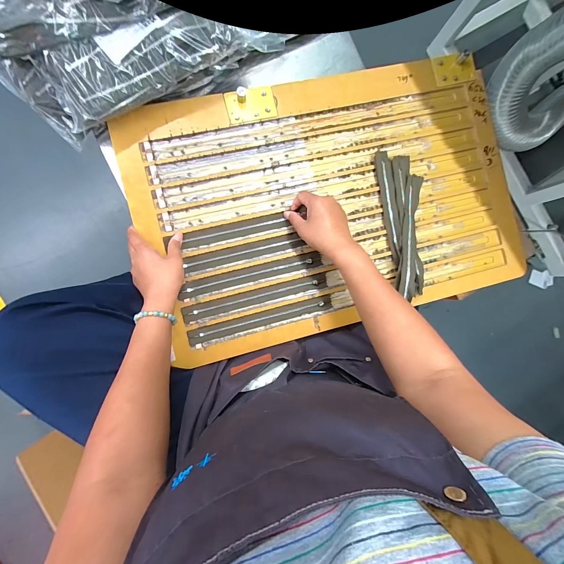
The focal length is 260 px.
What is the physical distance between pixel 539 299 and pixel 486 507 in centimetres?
157.3

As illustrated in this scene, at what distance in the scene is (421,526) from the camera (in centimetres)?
15.7

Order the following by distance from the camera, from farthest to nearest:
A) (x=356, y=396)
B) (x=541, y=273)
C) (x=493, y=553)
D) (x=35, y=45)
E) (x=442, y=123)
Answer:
(x=541, y=273)
(x=442, y=123)
(x=35, y=45)
(x=356, y=396)
(x=493, y=553)

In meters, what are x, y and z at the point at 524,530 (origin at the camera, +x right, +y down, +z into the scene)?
(0.143, 0.146, 0.154)

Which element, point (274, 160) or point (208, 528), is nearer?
point (208, 528)

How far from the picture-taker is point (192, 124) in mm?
455

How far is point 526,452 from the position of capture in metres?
0.208

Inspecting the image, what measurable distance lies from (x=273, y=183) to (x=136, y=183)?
0.231 meters

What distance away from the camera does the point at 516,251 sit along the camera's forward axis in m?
0.517

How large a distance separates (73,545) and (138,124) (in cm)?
53.7

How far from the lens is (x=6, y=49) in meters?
0.334

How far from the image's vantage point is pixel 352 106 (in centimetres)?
49.6

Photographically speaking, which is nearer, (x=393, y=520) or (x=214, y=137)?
(x=393, y=520)

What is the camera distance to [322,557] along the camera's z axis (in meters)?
0.154

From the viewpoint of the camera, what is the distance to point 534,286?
1.250 metres

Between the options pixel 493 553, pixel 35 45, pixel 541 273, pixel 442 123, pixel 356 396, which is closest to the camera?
pixel 493 553

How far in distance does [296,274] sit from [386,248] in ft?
0.584

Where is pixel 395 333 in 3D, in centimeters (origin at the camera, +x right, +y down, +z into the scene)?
(14.9, 6.9, 34.6)

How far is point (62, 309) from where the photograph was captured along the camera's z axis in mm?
357

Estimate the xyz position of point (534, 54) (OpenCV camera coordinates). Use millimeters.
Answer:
(676, -608, 699)

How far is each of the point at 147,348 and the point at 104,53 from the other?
0.420m

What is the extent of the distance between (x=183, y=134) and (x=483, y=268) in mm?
617

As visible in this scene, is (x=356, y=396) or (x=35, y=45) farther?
(x=35, y=45)
